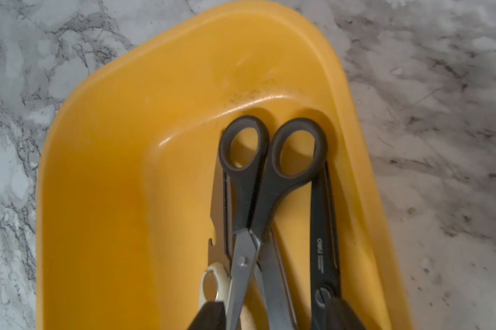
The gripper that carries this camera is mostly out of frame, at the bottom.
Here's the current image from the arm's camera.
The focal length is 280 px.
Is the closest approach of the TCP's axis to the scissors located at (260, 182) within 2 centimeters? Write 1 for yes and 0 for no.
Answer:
1
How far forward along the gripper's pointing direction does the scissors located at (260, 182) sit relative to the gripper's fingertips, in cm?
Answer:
7.0
